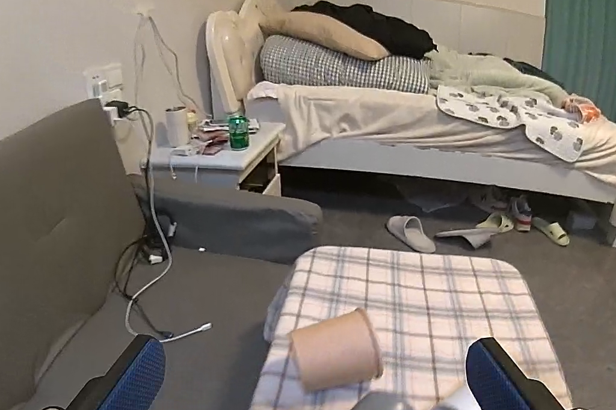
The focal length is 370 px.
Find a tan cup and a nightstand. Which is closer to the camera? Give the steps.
Tan cup: at (339, 350), depth ≈ 37.2 cm
Nightstand: at (236, 166), depth ≈ 111.9 cm
Compare the depths: 37.2 < 111.9
Closer: tan cup
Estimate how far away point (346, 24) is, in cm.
159.8
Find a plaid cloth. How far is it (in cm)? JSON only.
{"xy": [296, 62], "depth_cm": 162.7}
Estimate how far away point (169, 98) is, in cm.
127.8
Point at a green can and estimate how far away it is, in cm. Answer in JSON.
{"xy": [239, 136], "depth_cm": 117.9}
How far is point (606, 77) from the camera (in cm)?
227.1
